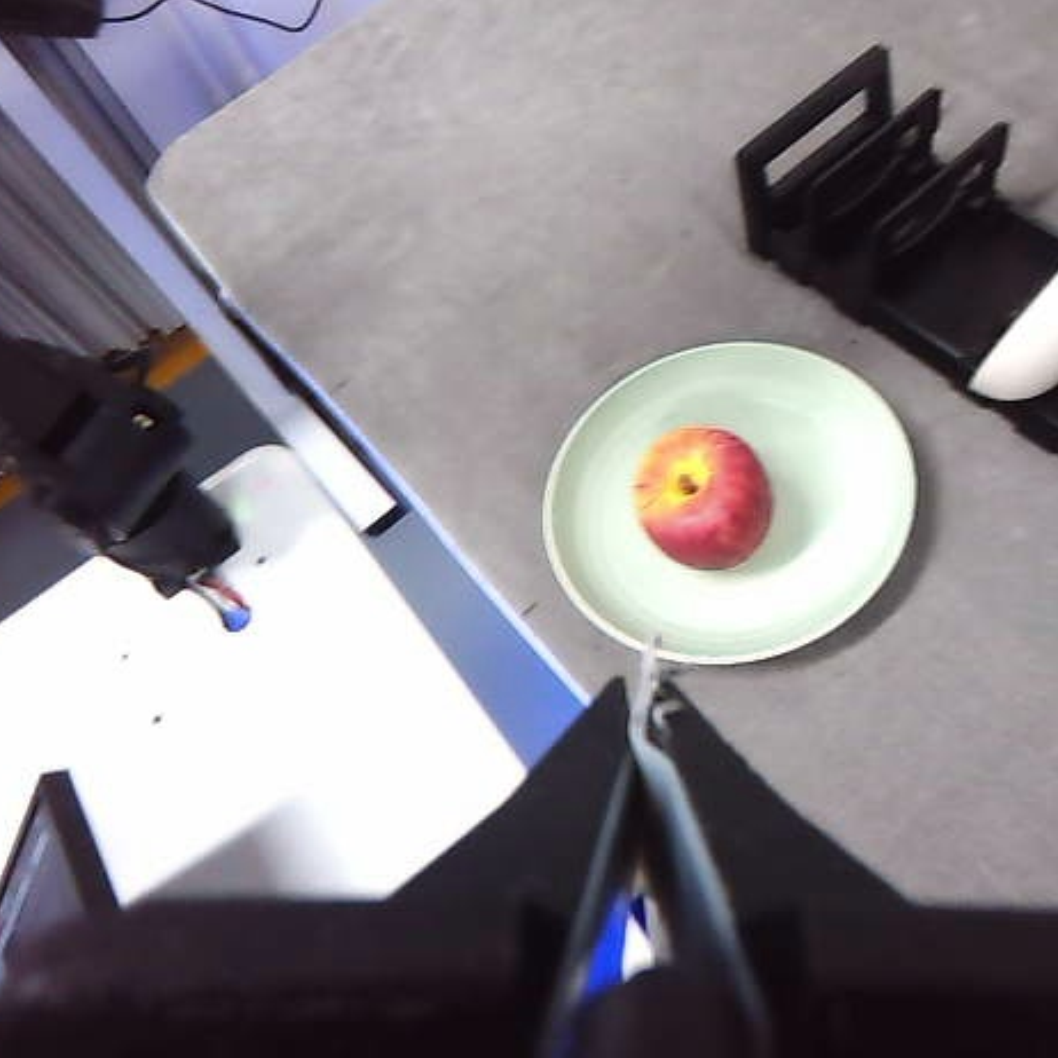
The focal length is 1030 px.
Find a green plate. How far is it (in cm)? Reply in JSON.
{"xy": [832, 445], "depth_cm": 57.6}
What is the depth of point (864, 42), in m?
0.74
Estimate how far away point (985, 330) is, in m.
0.59
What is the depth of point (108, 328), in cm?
174.8
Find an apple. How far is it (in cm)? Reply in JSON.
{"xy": [704, 495], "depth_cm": 50.7}
